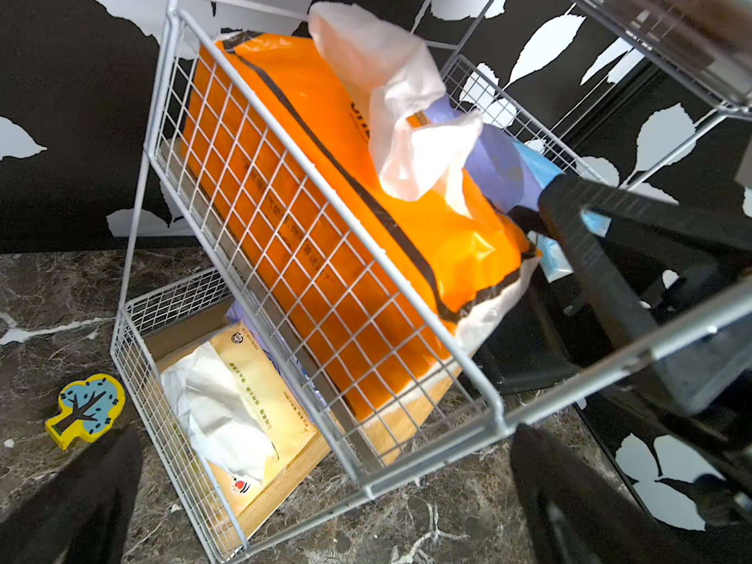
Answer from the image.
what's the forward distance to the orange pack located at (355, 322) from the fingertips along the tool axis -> 2.6 inches
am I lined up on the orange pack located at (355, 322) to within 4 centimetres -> yes
